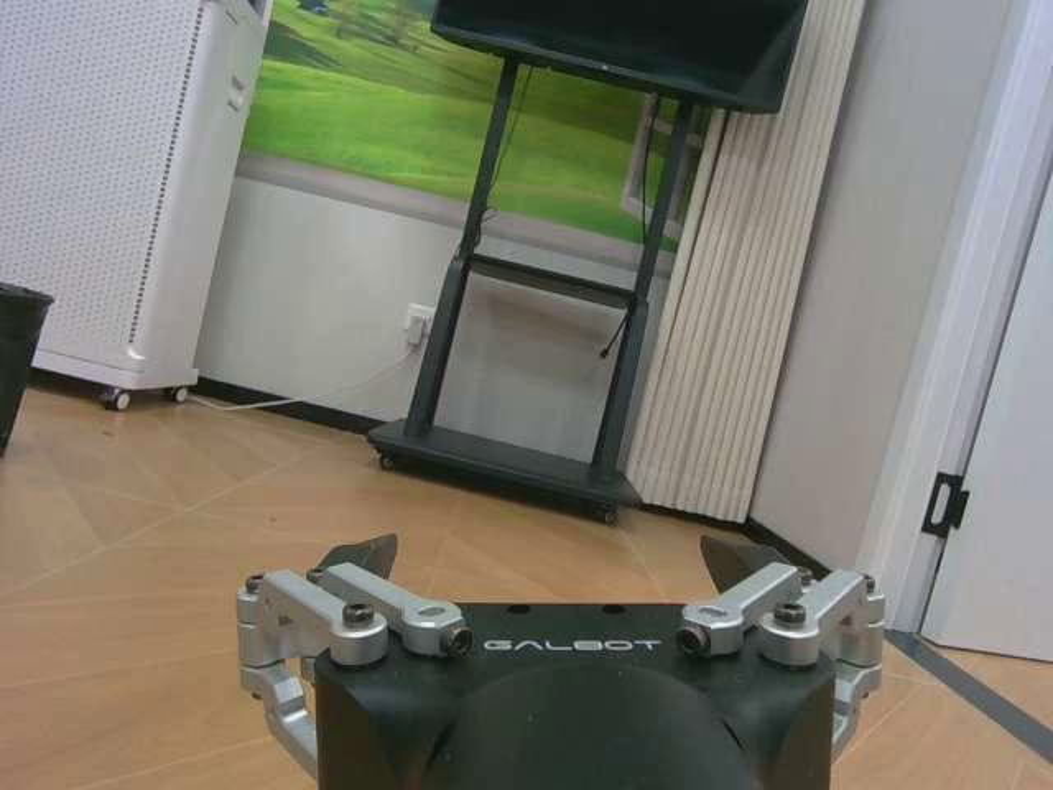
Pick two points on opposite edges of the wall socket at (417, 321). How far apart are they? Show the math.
Real size ~ 13.6 cm
Edge pixels: (412, 346), (422, 305)
Apparent size = sqrt((422 - 412)**2 + (346 - 305)**2) = 42 px
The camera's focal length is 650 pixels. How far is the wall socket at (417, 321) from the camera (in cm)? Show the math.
Depth = focal length * real size / apparent size = 650 * 13.6 / 42 = 210.5 cm
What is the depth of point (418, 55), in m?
1.952
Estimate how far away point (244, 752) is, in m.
0.500
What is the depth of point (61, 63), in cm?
146.8
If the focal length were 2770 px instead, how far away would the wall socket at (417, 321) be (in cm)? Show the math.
Depth = focal length * real size / apparent size = 2770 * 13.6 / 42 = 897.0 cm
